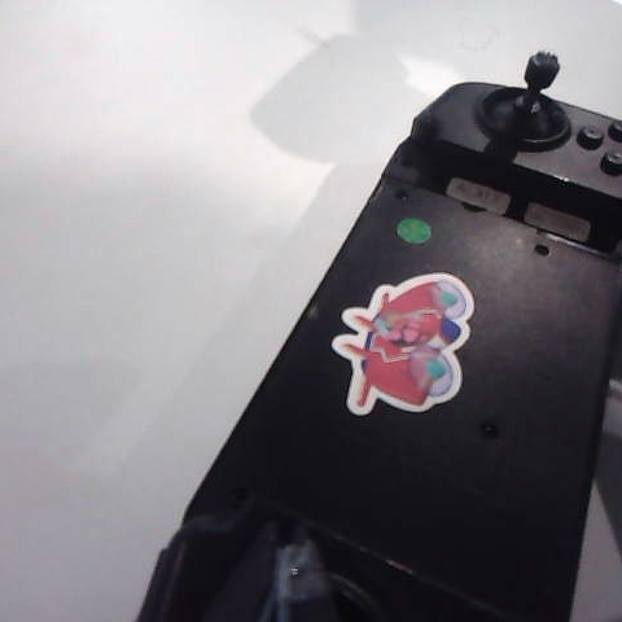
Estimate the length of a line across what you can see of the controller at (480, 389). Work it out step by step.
Actual size ≈ 7.7 cm
Edges: (308, 306), (596, 445)
Apparent size = √((596 − 308)² + (445 − 306)²) = 320 px
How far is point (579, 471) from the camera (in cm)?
13.5
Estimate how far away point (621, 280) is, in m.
0.17
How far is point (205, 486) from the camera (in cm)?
12.2
